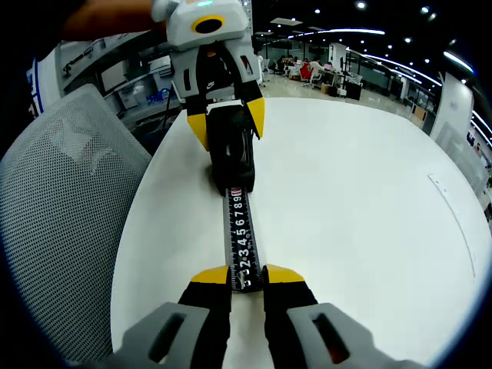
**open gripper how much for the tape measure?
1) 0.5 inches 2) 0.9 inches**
2

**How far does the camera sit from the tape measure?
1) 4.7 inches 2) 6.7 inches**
1

